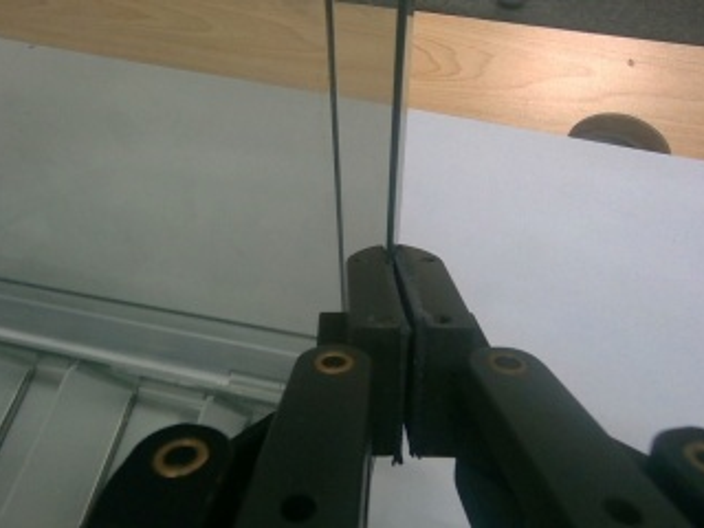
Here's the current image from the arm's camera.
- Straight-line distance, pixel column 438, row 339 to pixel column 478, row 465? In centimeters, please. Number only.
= 2.0
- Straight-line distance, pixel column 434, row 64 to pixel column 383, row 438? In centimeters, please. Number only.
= 25.7
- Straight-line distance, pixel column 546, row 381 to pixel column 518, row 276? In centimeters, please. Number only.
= 13.8
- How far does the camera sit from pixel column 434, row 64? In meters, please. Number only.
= 0.283
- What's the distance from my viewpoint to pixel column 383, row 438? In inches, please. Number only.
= 3.0
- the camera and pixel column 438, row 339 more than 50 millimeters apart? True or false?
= True.
